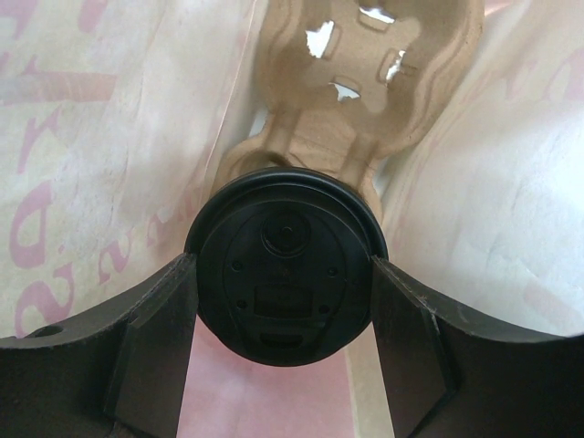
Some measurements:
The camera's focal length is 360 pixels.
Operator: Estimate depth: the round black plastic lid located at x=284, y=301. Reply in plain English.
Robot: The depth is 14.8 centimeters.
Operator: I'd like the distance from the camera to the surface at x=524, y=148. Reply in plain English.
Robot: 21.1 centimeters, roughly.
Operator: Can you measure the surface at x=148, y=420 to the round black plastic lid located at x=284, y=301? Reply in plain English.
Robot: About 6.8 centimeters apart.
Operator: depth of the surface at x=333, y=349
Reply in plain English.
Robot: About 15.2 centimeters.
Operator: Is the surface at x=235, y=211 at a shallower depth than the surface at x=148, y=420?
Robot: nope
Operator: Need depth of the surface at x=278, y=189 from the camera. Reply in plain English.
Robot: About 14.0 centimeters from the camera.
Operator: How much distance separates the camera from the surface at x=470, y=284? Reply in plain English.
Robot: Approximately 24.2 centimeters.
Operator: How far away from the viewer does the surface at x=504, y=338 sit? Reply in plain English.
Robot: 6.7 centimeters from the camera.
